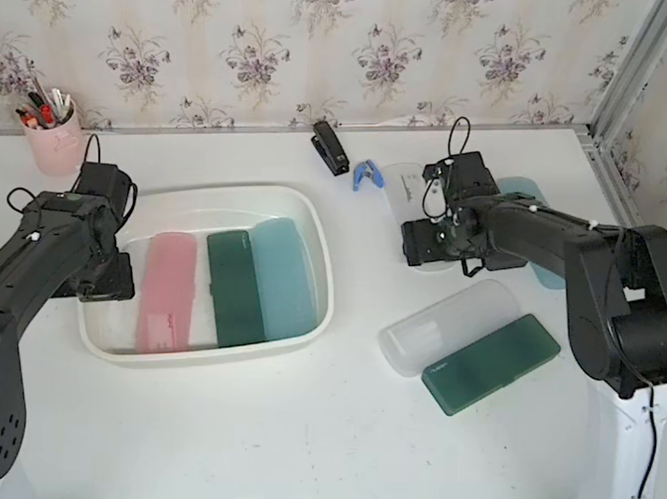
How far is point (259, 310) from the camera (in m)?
0.966
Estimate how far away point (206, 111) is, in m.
1.238
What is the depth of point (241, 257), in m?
1.022
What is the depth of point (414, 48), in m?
1.154
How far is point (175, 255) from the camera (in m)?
1.047
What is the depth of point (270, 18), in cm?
110.1
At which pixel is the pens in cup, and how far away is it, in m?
(38, 112), 1.083 m
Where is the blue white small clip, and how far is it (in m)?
(367, 167), 1.156 m
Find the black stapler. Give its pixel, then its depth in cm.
(324, 138), 117.0 cm
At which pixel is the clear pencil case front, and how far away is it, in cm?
(411, 343), 94.2 cm
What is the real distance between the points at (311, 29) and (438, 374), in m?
0.593
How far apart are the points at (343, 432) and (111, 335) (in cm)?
35.7
